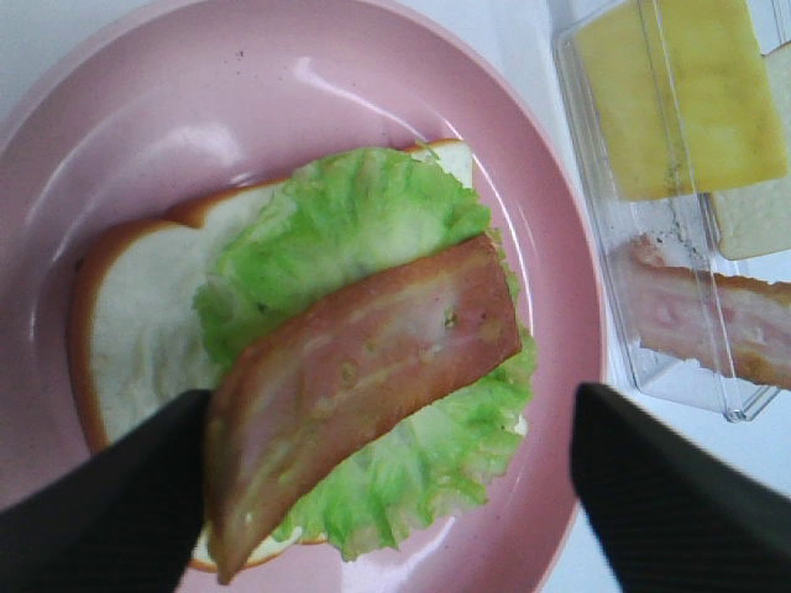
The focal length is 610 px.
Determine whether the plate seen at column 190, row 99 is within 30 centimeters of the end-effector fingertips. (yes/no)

yes

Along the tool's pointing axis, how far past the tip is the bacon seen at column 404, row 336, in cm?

approximately 5.4 centimeters

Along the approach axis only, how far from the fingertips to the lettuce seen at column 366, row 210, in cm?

approximately 6.9 centimeters

